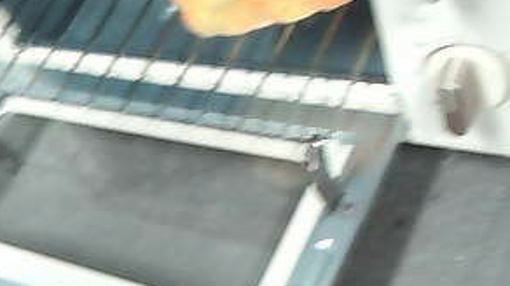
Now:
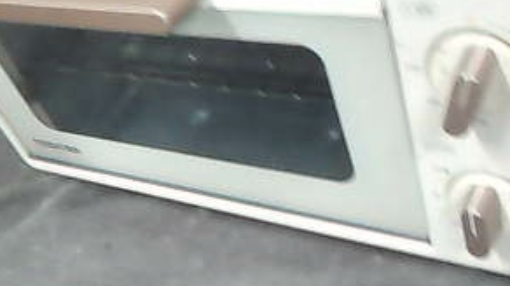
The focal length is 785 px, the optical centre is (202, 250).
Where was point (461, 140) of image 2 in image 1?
[436, 9]
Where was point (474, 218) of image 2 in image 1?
[452, 95]
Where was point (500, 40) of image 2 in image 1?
out of view
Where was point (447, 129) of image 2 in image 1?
out of view
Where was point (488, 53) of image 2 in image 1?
out of view
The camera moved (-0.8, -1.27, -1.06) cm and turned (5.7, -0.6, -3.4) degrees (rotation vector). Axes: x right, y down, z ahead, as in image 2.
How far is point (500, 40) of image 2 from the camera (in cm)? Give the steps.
Match in image 1: out of view, so can't triangulate
Depth ≈ 27.8 cm
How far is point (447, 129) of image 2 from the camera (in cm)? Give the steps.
Match in image 1: out of view, so can't triangulate
Depth ≈ 29.9 cm
